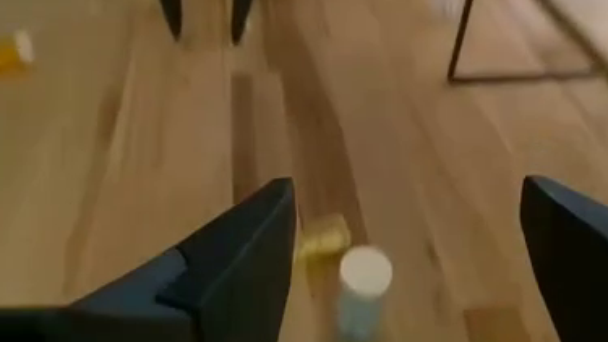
In the image from the wrist camera, what shift lines the gripper up on the white-capped bottle at (360, 290)? Report lengths in cm. Roughly is fine. Format: JSON Positive means right and down.
=> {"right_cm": -1, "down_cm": 12}
How deep is the white-capped bottle at (360, 290) relative to the fingertips, in the gripper's pointing direction? Report lengths in cm. Roughly is fine. Format: JSON
=> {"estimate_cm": 11}
